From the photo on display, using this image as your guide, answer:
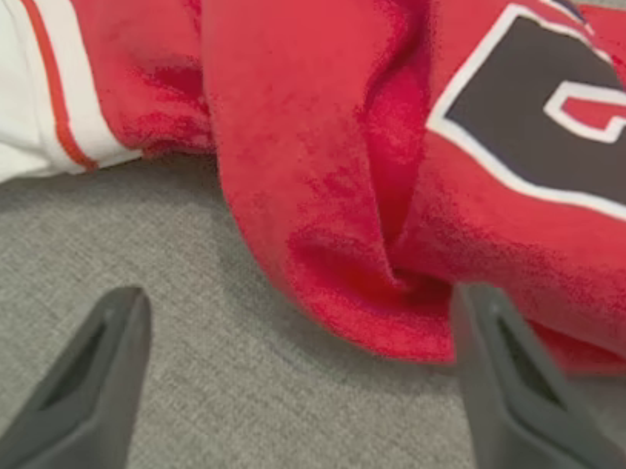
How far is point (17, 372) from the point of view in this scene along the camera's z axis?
181 millimetres

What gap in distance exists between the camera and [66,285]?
0.668 feet

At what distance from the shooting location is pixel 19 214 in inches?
8.88

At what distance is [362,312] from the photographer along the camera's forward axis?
0.17 meters
